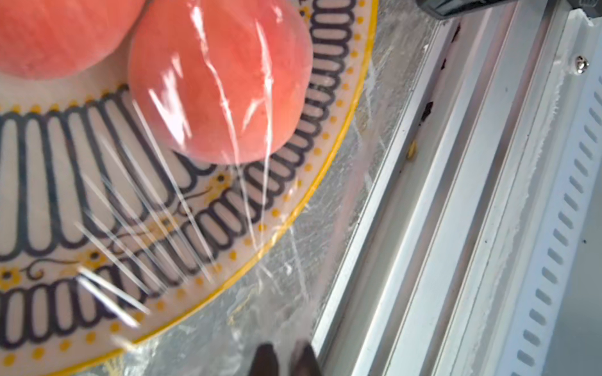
The depth at the point at x=470, y=104 is twenty-two centimetres.
Between the point at x=22, y=41 and the point at x=572, y=77, the one more in the foreground is the point at x=22, y=41.
The range from the camera to the point at x=511, y=221 is twenty-four centimetres.
The point at x=561, y=67 has a depth from the camera of twenty-five centimetres.
The range from the camera to the point at x=541, y=82 is twenty-five centimetres.
A straight line from the point at x=576, y=234 to the point at x=561, y=67 would be ten centimetres long.
In camera coordinates, the point at x=576, y=234 has a depth of twenty-seven centimetres.
